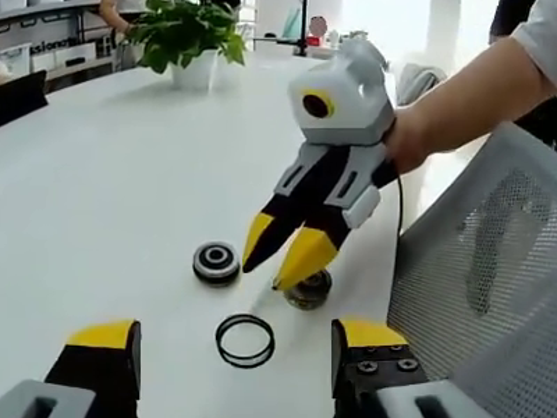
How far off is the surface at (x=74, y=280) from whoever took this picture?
around 23.0 cm
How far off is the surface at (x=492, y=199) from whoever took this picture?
around 23.4 cm
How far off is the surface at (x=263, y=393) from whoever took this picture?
around 18.1 cm
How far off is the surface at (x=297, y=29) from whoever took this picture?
around 186.7 cm
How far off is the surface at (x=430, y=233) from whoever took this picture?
around 30.4 cm
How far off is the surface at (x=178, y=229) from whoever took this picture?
around 31.3 cm
